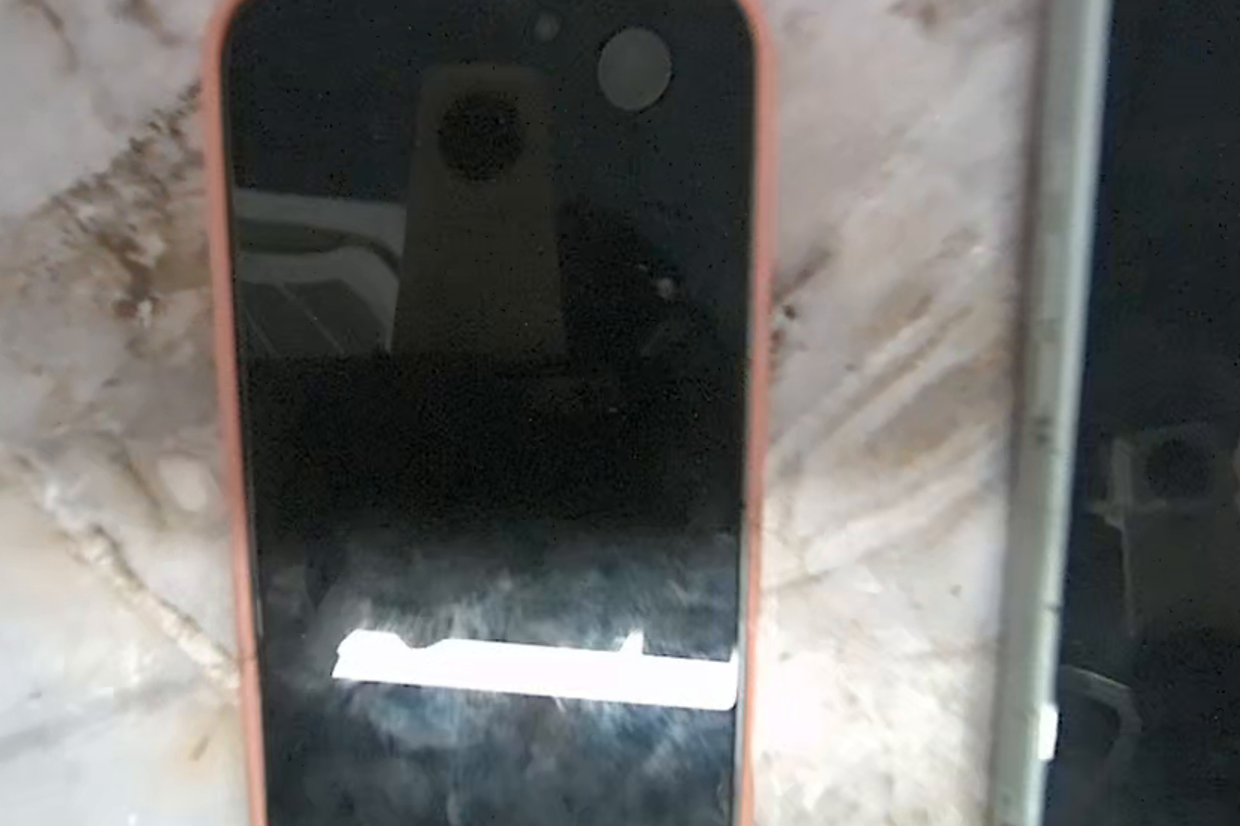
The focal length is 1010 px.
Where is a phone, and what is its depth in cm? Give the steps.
Location: (489, 159)
Endpoints: (233, 498), (757, 487)
Apparent size = √((757 - 233)² + (498 - 487)²) = 524 px
Actual size ≈ 7.2 cm
Distance = focal length · actual size / apparent size = 1010 · 7.2 / 524 = 13.9 cm
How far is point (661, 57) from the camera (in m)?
0.129
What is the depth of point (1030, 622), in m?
0.149
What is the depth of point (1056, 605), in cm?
14.6
